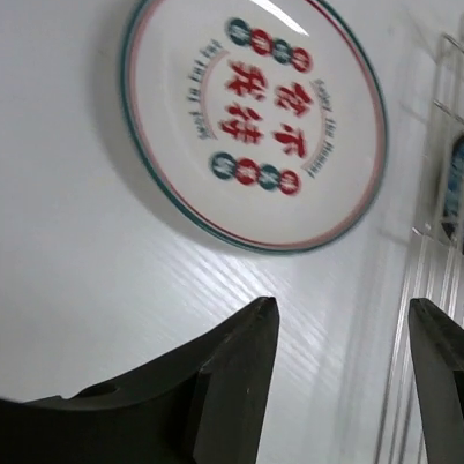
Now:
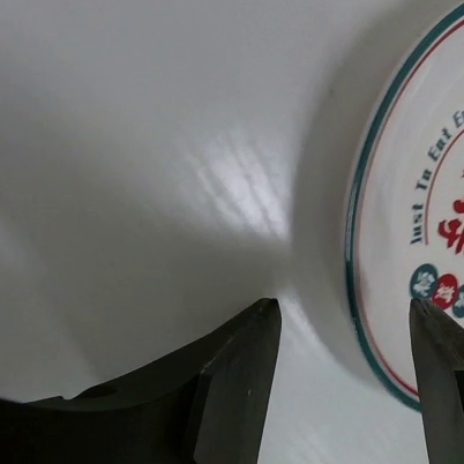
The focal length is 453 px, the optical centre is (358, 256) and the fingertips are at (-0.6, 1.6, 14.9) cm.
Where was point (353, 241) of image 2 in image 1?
[140, 139]
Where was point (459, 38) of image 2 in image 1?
out of view
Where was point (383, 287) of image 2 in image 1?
[182, 167]
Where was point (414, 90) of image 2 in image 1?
[155, 36]
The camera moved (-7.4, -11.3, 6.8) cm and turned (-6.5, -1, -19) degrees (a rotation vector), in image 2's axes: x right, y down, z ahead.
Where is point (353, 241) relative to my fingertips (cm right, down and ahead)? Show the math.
Match in image 1: (140, 139)
Lens distortion: small
Without the rotation = (140, 139) rotated by (6.5, 1, 19) degrees = (200, 17)
Disparity in y = 17 − 241 = -224 px
Pixels from centre = 17 − 256 = -239 px
Depth = (focal length × move down − pixels from centre × move ahead) ÷ disparity = (453 × (-11.3) − (-239) × 6.8) ÷ (-224) = (-5118.9 − (-1625.2)) ÷ (-224) = -3493.7 ÷ (-224) = 15.6 cm
Right of the camera = (x − centre x) × depth ÷ focal length = (353 − 358) × 15.6 ÷ 453 = -0.2 cm
Down from the camera = (y − centre y) × depth ÷ focal length = (241 − 256) × 15.6 ÷ 453 = -0.5 cm
Offset = (right, down, depth) − fingertips = (-0.2, -0.5, 15.6) − (-0.6, 1.6, 14.9) = (0.4, -2.1, 0.7) cm
If I closed now, would that point be between the fingertips? no
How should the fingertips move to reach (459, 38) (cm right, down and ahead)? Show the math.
Match in image 1: out of view, so can't triangulate
Depth by eye ≈ 15.7 cm
Right of the camera = (x − centre x) × depth ÷ focal length = (459 − 358) × 15.7 ÷ 453 = 3.5 cm
Down from the camera = (y − centre y) × depth ÷ focal length = (38 − 256) × 15.7 ÷ 453 = -7.6 cm
Offset = (right, down, depth) − fingertips = (3.5, -7.6, 15.7) − (-0.6, 1.6, 14.9) = (4.1, -9.2, 0.8) cm
If I closed now, would that point be between the fingertips? no
